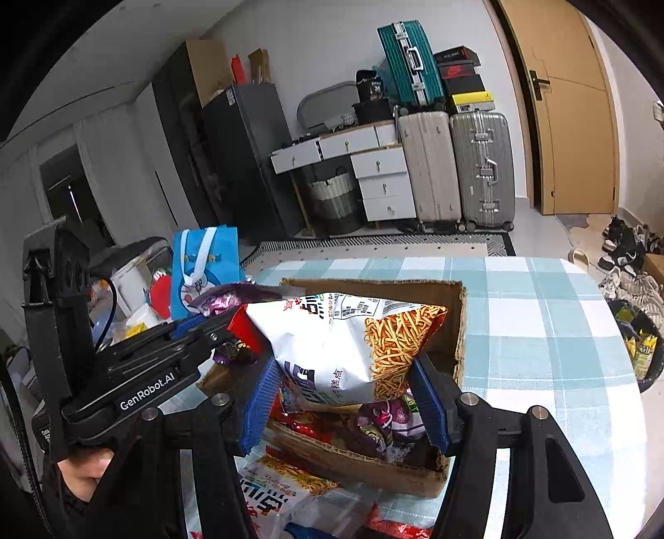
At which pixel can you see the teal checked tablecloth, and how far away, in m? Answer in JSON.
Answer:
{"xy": [540, 332], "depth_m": 0.237}

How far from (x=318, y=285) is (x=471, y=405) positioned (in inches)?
8.44

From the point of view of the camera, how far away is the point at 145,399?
0.078 metres

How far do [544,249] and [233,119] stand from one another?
231.8cm

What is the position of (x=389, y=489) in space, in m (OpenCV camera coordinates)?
(0.036, 0.161, 0.153)

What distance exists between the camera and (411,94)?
3.709 ft

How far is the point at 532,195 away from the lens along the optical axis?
58.48 inches

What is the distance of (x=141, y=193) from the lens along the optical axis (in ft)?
7.655

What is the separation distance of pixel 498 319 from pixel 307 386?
27.6cm

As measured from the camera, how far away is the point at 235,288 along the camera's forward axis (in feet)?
0.576

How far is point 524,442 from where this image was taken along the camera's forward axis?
5.2cm

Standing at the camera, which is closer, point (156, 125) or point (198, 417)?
point (198, 417)

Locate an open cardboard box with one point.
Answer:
[459, 332]

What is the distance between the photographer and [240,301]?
17.5 centimetres

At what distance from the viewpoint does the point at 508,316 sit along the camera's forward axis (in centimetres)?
27.6

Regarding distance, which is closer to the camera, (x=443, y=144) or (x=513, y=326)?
(x=513, y=326)

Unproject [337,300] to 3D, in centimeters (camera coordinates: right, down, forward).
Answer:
(-0.3, 0.6, 11.1)

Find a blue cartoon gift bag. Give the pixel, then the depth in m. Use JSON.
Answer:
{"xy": [206, 265], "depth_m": 0.537}

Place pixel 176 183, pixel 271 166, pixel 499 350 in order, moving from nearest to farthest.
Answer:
pixel 499 350 → pixel 271 166 → pixel 176 183

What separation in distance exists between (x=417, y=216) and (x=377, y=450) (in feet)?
5.283
